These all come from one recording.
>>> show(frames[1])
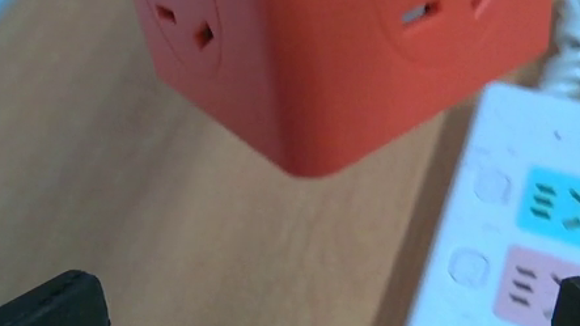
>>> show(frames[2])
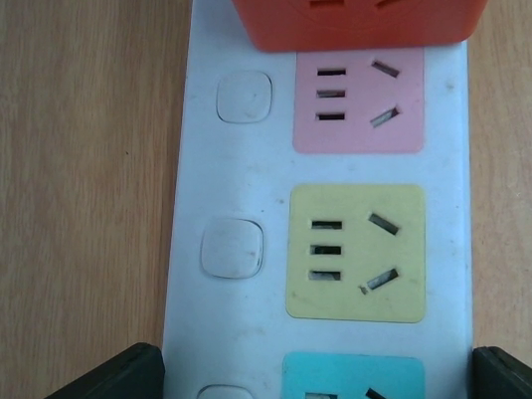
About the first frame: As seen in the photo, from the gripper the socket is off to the right.
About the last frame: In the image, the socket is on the right.
